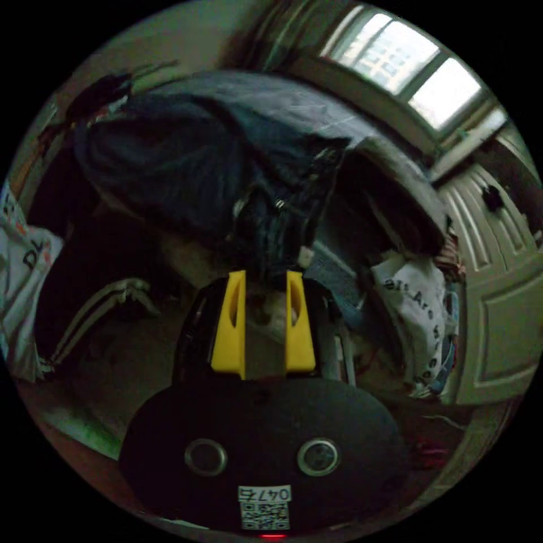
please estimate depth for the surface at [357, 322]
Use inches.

18.5 inches.

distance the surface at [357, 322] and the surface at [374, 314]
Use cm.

8.6 centimeters.

